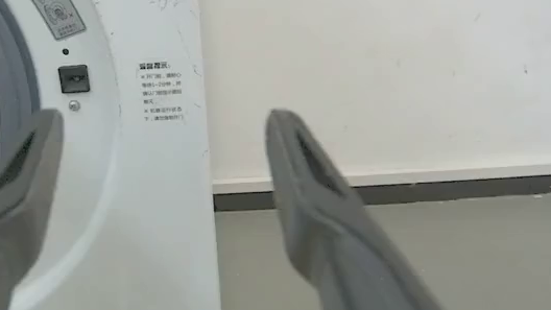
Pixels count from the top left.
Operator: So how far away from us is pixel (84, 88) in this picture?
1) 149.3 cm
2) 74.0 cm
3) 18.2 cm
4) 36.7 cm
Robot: 4
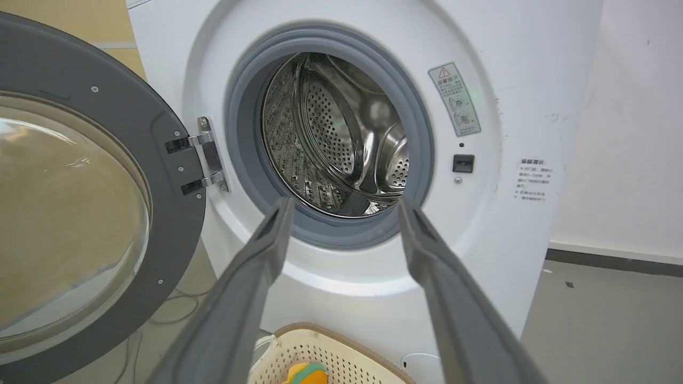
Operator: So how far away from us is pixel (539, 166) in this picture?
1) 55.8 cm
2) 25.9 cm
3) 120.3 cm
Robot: 2
